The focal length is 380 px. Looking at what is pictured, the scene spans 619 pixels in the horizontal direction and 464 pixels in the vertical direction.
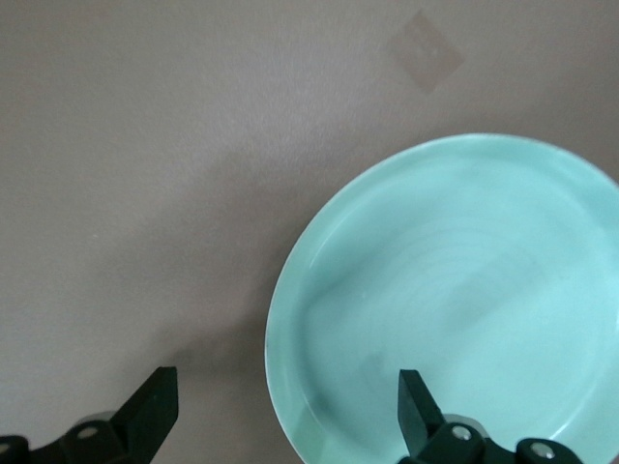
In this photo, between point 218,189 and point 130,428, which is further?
point 218,189

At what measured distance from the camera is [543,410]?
0.611ft

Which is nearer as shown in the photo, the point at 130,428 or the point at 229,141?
the point at 130,428

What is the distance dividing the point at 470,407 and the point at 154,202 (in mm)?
181

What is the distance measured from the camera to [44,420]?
0.18 metres

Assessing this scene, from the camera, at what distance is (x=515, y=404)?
186 mm

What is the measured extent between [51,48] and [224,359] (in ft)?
0.50

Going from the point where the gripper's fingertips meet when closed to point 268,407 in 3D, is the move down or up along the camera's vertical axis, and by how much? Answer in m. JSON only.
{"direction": "down", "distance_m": 0.021}

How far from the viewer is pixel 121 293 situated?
17.0cm

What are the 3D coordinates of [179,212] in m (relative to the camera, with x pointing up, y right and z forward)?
(0.011, -0.059, 0.167)

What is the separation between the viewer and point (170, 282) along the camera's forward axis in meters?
0.17

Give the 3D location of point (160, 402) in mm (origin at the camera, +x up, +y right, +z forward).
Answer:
(-60, -55, 133)

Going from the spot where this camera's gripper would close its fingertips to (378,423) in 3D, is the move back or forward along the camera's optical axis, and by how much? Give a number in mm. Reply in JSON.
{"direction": "forward", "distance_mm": 19}

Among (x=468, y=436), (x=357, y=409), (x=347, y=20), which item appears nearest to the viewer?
(x=468, y=436)

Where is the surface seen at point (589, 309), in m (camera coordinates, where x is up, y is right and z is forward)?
(-0.036, 0.135, 0.181)

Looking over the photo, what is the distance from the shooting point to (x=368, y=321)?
17.7 cm

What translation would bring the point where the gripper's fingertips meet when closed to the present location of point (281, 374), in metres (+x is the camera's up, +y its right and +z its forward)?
(-0.002, -0.004, 0.009)

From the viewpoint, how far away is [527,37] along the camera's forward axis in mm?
165

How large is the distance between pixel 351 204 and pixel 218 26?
9.5 centimetres

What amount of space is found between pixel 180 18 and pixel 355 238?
120 millimetres

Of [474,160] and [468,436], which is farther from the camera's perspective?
[474,160]

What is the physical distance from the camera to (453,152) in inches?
6.31

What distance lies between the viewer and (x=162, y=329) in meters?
0.17

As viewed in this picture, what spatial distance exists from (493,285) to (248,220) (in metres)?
0.12

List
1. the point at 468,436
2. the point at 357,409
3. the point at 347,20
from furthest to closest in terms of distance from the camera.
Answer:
the point at 357,409 > the point at 347,20 > the point at 468,436

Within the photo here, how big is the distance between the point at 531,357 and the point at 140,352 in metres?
0.19

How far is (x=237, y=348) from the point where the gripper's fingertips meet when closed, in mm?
29
